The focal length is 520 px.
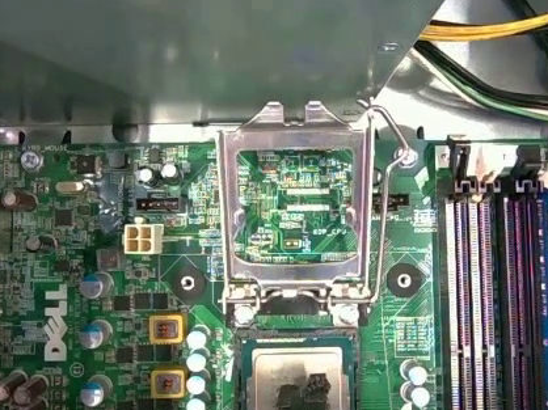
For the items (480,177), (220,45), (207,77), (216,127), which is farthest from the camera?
(216,127)

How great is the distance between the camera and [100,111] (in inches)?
6.84

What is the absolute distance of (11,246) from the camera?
7.17 inches

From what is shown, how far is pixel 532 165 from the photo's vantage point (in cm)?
16.5

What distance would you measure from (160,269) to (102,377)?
4.2cm

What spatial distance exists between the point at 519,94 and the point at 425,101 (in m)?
0.032

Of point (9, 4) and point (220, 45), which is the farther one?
point (220, 45)

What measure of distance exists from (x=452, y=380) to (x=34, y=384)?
141mm

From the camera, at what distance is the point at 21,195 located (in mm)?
177

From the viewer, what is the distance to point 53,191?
184 mm

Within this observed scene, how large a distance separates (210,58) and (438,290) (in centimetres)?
11.2

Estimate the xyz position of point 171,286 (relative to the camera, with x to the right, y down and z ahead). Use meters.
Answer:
(-0.036, 0.028, 0.181)

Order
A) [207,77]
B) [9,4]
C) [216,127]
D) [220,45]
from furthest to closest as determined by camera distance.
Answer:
[216,127] → [207,77] → [220,45] → [9,4]

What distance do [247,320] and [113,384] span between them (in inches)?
2.03

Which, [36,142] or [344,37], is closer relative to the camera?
[344,37]

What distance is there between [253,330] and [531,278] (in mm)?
96

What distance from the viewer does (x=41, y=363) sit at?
17.9cm

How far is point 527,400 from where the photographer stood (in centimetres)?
17.2

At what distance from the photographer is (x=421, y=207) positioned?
0.183 m

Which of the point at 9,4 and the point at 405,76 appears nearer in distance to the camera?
the point at 9,4

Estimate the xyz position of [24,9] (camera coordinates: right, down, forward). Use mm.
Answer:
(-47, -37, 97)

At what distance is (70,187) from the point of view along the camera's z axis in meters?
0.182

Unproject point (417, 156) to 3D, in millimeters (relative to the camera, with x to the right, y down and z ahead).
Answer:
(51, -17, 184)
